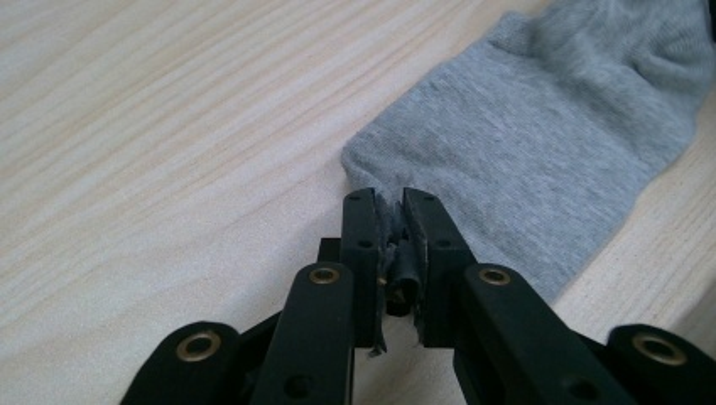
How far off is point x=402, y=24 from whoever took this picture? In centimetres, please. 15.2 centimetres.
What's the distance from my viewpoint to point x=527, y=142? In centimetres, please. 11.3 centimetres.
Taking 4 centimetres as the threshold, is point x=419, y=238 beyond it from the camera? Yes.
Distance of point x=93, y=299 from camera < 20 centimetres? Yes.
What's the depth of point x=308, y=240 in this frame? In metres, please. 0.115 metres.
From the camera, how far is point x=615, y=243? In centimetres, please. 11.4 centimetres.
